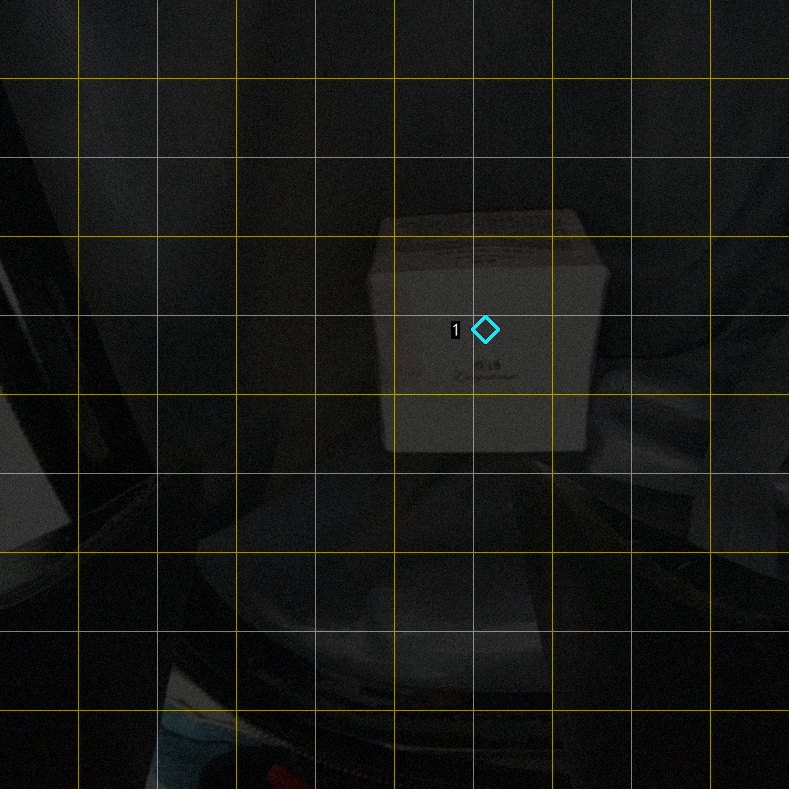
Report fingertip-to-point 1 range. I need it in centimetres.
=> 4.6 centimeters
